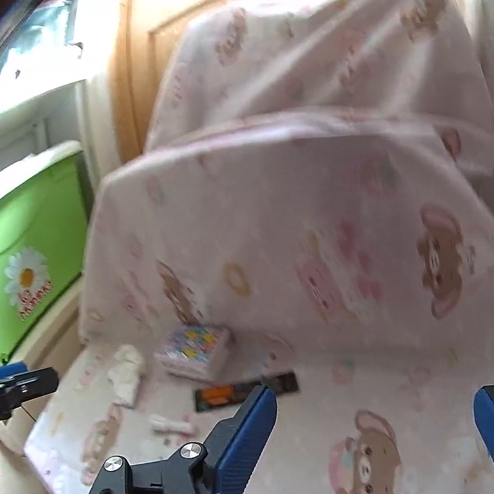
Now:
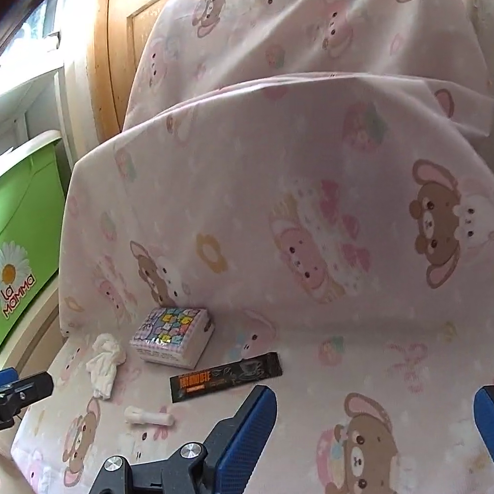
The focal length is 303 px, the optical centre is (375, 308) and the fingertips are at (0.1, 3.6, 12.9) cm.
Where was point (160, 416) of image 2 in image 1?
[183, 425]
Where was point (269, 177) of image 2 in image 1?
[293, 216]
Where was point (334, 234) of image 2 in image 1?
[349, 268]
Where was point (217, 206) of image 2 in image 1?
[245, 238]
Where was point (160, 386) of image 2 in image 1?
[183, 397]
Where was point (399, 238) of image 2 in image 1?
[408, 273]
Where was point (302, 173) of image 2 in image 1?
[323, 214]
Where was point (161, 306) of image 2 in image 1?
[185, 324]
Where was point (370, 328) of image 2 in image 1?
[380, 353]
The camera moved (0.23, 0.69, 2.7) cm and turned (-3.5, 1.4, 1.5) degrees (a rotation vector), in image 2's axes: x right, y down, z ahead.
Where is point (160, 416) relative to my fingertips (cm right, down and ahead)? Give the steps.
Same point in image 1: (183, 425)
Lens distortion: too large to triangulate
Depth ≈ 18.1 cm
Right of the camera ≈ -16.8 cm
Down from the camera ≈ 8.5 cm
From the fingertips = (right, down, depth) - fingertips = (-16.8, 8.5, 18.1) - (0.1, 3.6, 12.9) = (-16.9, 4.9, 5.2) cm
Between the fingers? no
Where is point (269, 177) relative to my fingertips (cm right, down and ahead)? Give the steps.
Same point in image 1: (293, 216)
Lens distortion: too large to triangulate
Depth ≈ 16.7 cm
Right of the camera ≈ -6.6 cm
Down from the camera ≈ -8.1 cm
From the fingertips = (right, down, depth) - fingertips = (-6.6, -8.1, 16.7) - (0.1, 3.6, 12.9) = (-6.7, -11.7, 3.8) cm
Between the fingers? no
